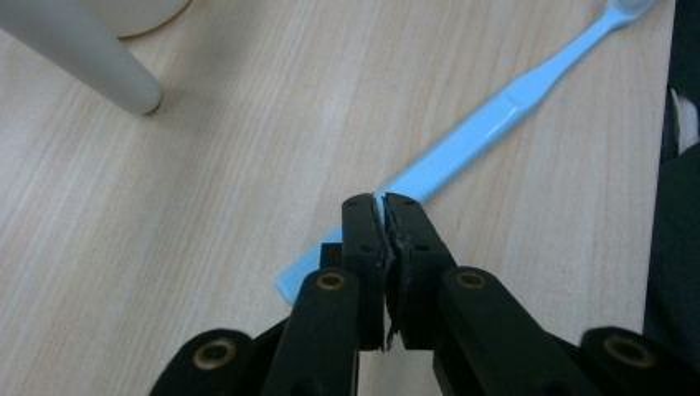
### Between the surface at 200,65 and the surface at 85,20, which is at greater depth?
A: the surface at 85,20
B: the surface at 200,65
B

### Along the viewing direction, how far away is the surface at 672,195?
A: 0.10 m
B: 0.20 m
B

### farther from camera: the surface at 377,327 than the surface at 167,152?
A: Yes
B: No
B

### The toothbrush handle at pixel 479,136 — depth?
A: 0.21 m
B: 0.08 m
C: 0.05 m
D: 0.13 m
D

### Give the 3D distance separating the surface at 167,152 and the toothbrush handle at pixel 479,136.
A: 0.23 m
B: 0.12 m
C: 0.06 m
B

